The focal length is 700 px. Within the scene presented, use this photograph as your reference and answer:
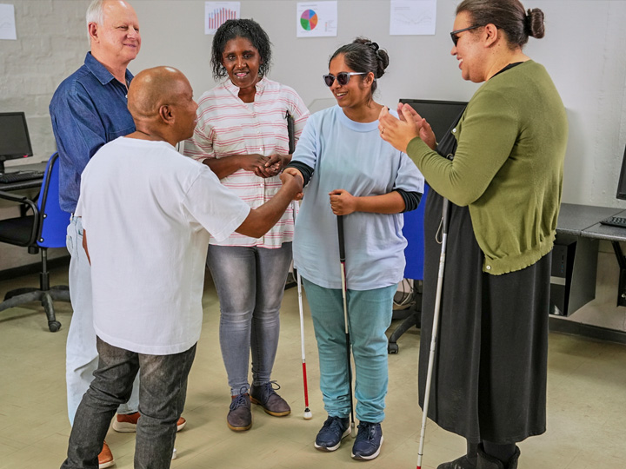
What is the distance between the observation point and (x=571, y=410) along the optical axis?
3.11 meters

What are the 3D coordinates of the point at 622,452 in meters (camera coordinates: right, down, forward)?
(1.20, 0.84, 2.73)

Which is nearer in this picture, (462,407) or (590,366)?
(462,407)

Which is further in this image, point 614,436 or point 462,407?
point 614,436

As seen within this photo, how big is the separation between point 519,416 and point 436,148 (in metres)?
0.84

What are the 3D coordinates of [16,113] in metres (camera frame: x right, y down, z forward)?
(-2.03, -0.83, 4.83)

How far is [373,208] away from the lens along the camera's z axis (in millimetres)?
2439

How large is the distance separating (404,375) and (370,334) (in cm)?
97

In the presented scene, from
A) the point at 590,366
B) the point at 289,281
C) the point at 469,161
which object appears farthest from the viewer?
the point at 289,281

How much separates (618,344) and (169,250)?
114 inches

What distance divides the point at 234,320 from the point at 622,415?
174 cm

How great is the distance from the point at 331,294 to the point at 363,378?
0.34m

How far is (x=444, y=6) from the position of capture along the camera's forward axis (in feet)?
13.4

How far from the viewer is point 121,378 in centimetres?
211

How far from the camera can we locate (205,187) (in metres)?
1.91

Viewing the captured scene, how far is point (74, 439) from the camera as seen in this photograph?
2.11 m

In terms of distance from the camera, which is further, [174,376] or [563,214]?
[563,214]

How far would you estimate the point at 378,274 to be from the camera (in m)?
2.52

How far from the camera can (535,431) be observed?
85.0 inches

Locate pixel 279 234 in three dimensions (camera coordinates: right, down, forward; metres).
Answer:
(-0.13, 0.00, 2.79)

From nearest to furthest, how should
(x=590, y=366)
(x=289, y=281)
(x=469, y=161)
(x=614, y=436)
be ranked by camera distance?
(x=469, y=161) → (x=614, y=436) → (x=590, y=366) → (x=289, y=281)

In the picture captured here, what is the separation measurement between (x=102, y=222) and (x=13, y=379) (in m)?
1.80

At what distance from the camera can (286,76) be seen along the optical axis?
4734 mm
